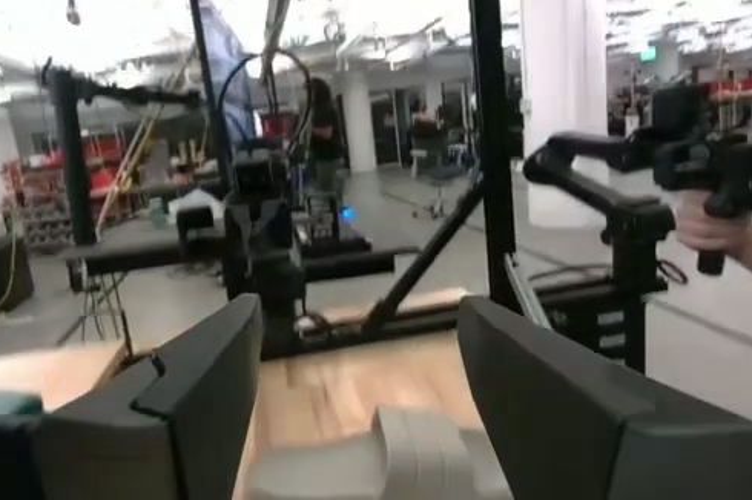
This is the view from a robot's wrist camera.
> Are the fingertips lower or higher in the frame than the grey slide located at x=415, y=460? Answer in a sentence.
In the frame, the fingertips appear higher than the grey slide located at x=415, y=460.
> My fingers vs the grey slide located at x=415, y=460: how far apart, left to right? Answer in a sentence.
Taken left-right from the claw, the grey slide located at x=415, y=460 is located 71 millimeters right.
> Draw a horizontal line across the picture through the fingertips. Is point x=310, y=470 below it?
Yes.
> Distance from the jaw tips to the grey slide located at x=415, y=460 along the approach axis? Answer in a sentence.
The forward offset of the grey slide located at x=415, y=460 from the gripper's fingertips along the tool axis is 223 millimeters.
